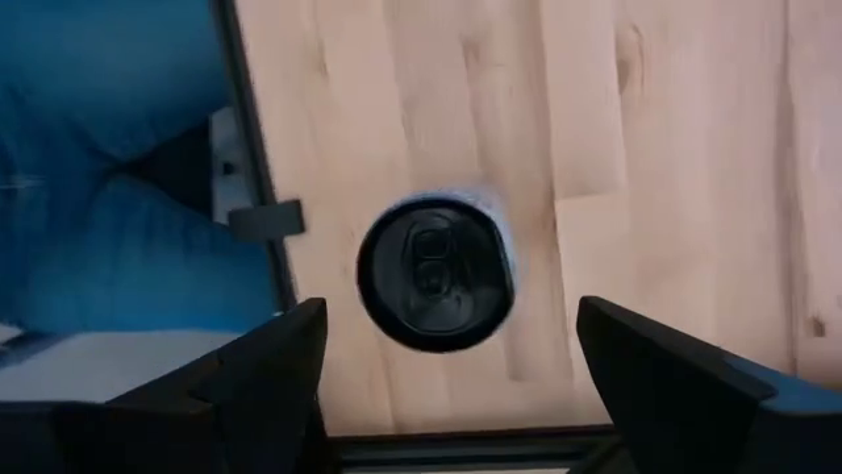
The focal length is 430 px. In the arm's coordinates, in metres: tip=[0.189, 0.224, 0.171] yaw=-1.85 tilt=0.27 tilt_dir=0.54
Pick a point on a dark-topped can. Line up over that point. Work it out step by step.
Dark-topped can: at (437, 274)
Spot straight below the gripper: (467, 281)
Error right in the picture: about -0.010 m
Error up in the picture: about 0.002 m
Picture right, in the arm's axes = (cos(yaw), sin(yaw)) = (cos(-1.85), sin(-1.85)) = (-0.276, -0.961)
Picture up, in the arm's axes = (-sin(yaw), cos(yaw)) = (0.961, -0.276)
Move = error right * picture right + error up * picture up = -0.010 * (-0.276, -0.961) + 0.002 * (0.961, -0.276) = (0.005, 0.009) m
New position = tip + move = (0.189, 0.224) + (0.005, 0.009) = (0.194, 0.233) m
Distance to move = sqrt(0.005^2 + 0.009^2) = 0.010 m
Lined up before moving (within 0.02 m)? 0.010 < 0.02, so yes
